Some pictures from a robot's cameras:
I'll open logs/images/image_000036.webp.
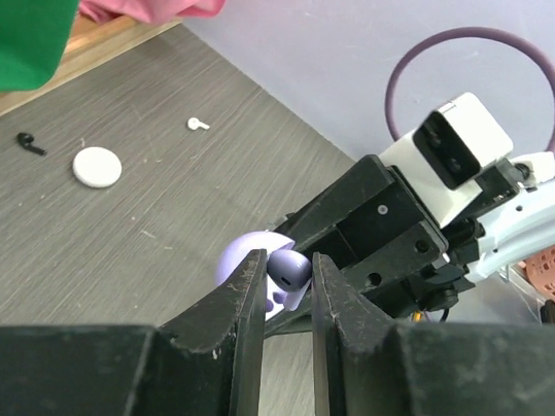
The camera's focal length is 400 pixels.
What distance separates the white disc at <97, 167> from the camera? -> The distance from the camera to the white disc at <97, 167> comes out to 45.1 cm.
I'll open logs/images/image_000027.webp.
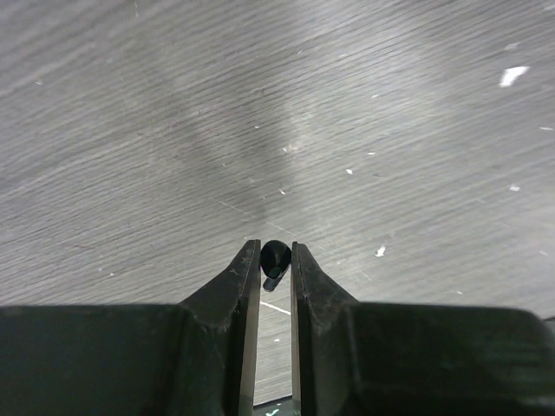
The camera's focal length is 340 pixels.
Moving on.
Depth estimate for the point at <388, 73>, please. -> The camera is separated from the point at <388, 73> by 14.4 cm.
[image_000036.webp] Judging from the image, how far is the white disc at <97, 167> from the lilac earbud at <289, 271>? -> Straight-line distance, the white disc at <97, 167> to the lilac earbud at <289, 271>: 37.8 cm.
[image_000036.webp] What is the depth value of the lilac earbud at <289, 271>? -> Measured from the camera, the lilac earbud at <289, 271> is 13.9 cm away.
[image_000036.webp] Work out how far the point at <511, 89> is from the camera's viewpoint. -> In camera coordinates, the point at <511, 89> has a depth of 61.2 cm.
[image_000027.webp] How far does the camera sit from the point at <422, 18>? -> The estimated depth of the point at <422, 18> from the camera is 13.4 cm.
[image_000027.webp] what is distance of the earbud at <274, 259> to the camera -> From the lens, the earbud at <274, 259> is about 14.5 cm away.
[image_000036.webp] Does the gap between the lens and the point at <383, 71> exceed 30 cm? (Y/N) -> Y
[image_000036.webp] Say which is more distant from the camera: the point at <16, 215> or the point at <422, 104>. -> Seen from the camera, of the point at <16, 215> and the point at <422, 104> the further one is the point at <422, 104>.
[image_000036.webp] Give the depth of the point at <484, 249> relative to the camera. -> Looking through the camera, the point at <484, 249> is about 36.5 cm away.
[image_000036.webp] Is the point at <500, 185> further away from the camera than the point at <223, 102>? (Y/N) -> N
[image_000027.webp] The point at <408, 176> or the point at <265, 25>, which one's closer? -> The point at <265, 25> and the point at <408, 176> differ in depth, and the closer of them is the point at <265, 25>.
